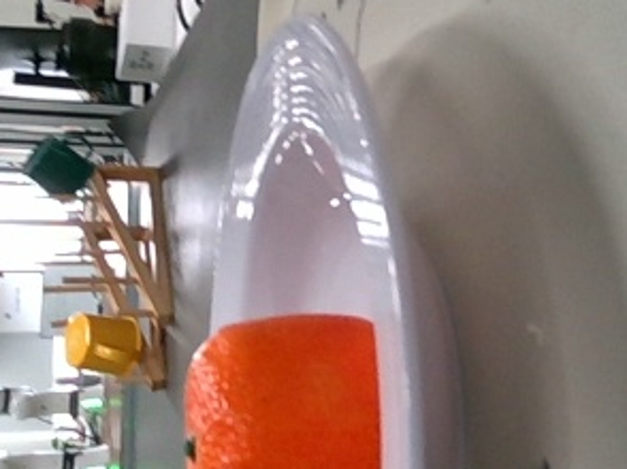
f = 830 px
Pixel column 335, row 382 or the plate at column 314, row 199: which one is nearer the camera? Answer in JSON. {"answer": "pixel column 335, row 382"}
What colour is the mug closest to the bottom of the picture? Yellow
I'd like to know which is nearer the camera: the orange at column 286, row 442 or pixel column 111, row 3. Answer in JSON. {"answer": "orange at column 286, row 442"}
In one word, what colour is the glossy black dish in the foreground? White
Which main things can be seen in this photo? An orange in a shiny white dish, with a wooden rack holding a yellow mug and a green mug behind it.
